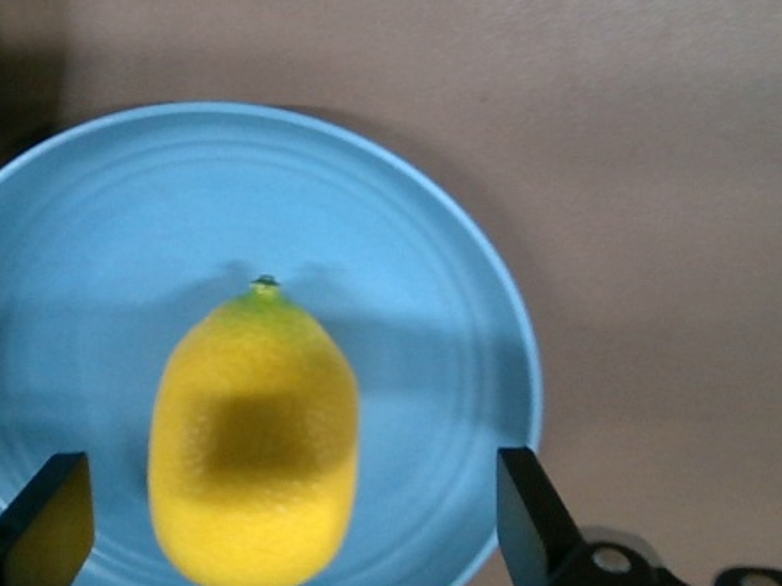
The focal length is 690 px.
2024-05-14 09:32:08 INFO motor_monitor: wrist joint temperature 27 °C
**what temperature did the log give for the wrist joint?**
the log says the wrist joint was at 27 °c.

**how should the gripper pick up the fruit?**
close the jaws gently around its sides so it doesn't get squashed or slip.

**From this vantage point, how far off is the lemon at (253,446)? I need it in centimetres.**
17.4

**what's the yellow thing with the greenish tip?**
a lemon

**How far from the camera would you say the blue plate at (34,312) is? I need it in centimetres.**
21.8

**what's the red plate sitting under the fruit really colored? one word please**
blue

